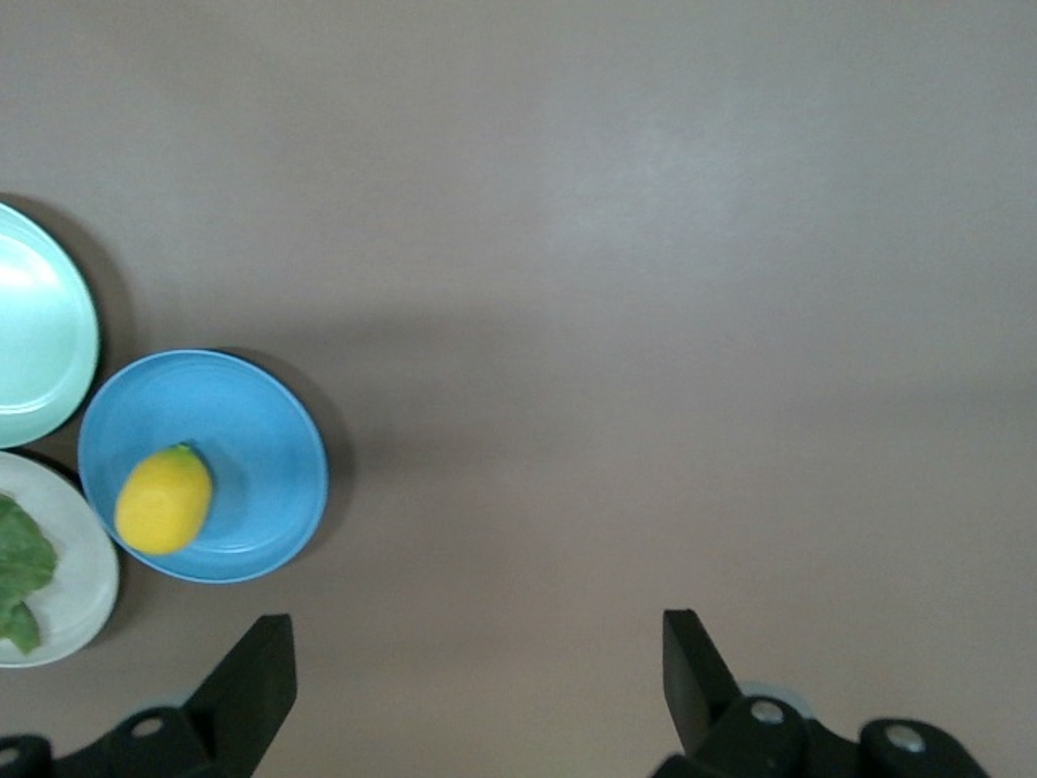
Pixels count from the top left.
### Does the width of the blue plate at pixel (211, 401) exceed 9 cm? Answer yes or no.
Yes

### I'm wondering whether the lemon is less wide than 7.7 cm. Answer yes or no.
Yes

### What's the camera's distance to the lemon in cm?
Roughly 45.4 cm

